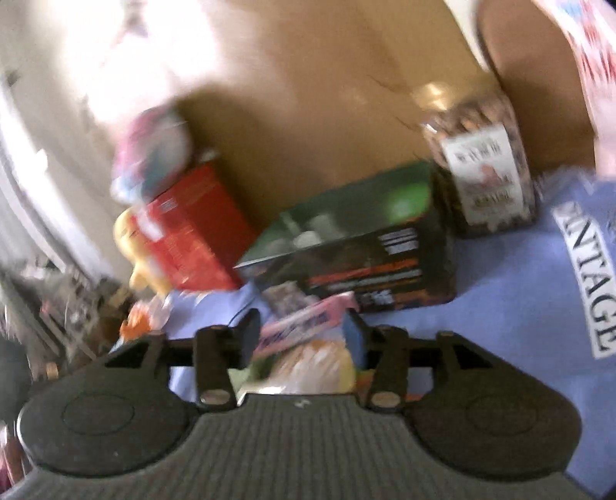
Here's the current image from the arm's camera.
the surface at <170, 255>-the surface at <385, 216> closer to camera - The surface at <385, 216>
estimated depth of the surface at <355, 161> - 368 millimeters
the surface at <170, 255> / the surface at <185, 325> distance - 137 millimeters
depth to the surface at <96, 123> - 541 millimeters
